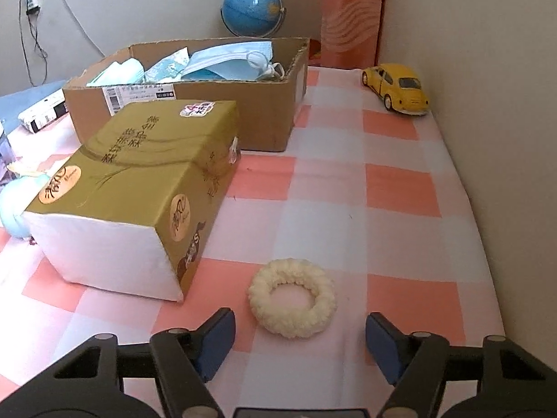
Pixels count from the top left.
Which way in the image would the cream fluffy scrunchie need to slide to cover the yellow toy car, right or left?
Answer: right
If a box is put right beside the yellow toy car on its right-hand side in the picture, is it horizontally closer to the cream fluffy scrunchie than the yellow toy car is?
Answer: no
